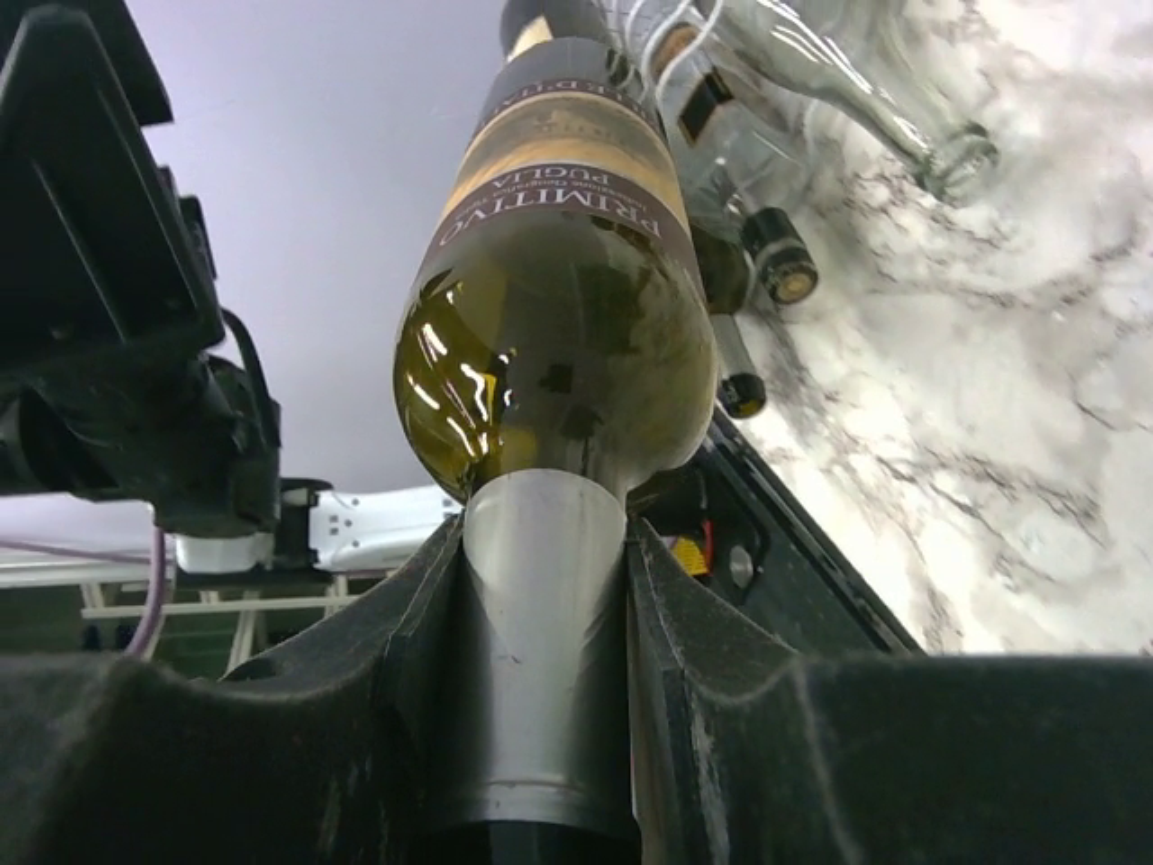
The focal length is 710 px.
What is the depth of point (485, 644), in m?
0.103
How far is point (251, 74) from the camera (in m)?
0.608
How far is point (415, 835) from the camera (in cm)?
8.8
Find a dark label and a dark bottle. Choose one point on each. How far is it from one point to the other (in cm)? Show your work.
Dark label: at (573, 188), depth: about 15.0 cm
Dark bottle: at (553, 346), depth: about 13.0 cm
Offset across the image: about 3.7 cm
Depth offset = 15.0 - 13.0 = 2.0 cm
Distance = sqrt(offset across the image^2 + depth offset^2) = sqrt(3.7^2 + 2.0^2) = 4.2 cm
